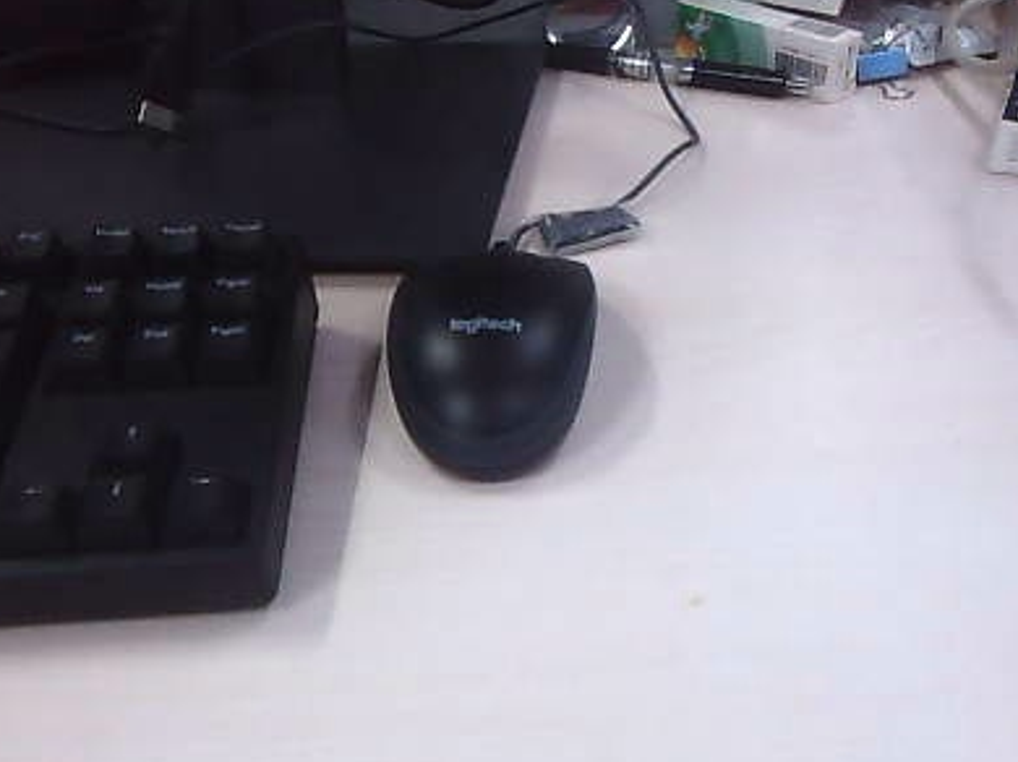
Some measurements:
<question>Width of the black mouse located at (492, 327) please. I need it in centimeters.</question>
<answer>approximately 5.8 cm</answer>
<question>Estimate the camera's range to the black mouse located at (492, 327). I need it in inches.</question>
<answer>approximately 13.0 in</answer>
